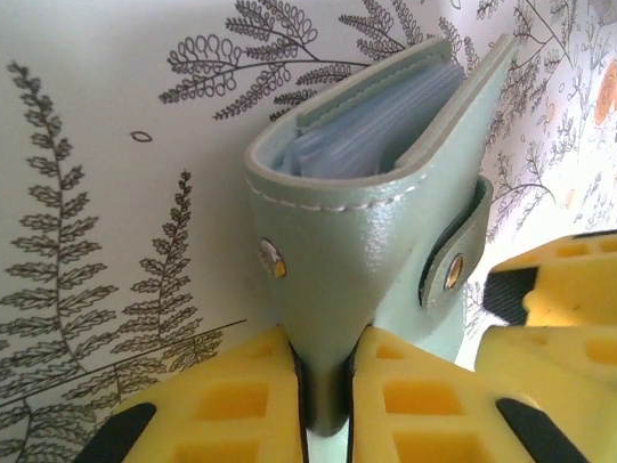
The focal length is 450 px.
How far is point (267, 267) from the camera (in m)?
0.07
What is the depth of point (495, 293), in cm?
14.7
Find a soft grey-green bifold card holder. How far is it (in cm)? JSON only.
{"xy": [372, 195], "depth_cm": 6.1}
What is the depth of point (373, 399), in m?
0.06
